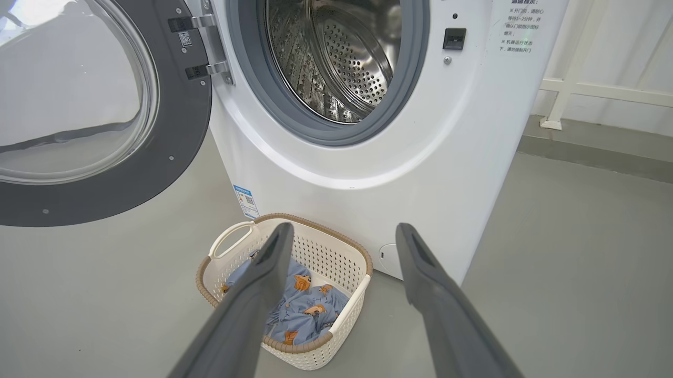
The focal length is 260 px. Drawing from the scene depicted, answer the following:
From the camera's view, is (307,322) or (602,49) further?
(602,49)

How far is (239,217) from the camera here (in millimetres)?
755

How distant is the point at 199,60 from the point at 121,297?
542 mm

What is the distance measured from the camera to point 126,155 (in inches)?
15.98

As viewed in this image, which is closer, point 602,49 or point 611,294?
point 611,294

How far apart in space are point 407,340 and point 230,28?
601 millimetres

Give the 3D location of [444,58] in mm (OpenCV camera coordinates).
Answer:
(121, -145, 287)

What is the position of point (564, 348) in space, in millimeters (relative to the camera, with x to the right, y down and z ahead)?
(386, 270, 418)

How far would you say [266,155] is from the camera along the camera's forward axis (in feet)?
1.720

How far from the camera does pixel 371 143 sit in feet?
1.324

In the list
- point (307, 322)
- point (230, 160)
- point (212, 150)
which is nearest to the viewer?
point (307, 322)

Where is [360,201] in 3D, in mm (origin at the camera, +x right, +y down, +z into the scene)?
(45, 23, 459)

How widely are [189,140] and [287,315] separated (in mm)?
353

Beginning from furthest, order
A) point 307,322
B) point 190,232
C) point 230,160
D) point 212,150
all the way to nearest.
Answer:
1. point 212,150
2. point 190,232
3. point 230,160
4. point 307,322

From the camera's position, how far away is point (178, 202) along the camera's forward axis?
0.832m

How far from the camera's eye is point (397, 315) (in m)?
0.487

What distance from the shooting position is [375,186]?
0.421 meters

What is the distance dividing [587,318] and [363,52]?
0.718 m

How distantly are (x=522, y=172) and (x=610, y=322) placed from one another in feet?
1.661

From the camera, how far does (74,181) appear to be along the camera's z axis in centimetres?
37.8

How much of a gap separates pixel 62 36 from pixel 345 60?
52.0 cm

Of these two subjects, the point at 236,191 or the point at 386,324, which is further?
the point at 236,191

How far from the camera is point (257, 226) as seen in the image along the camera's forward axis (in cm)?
54.2
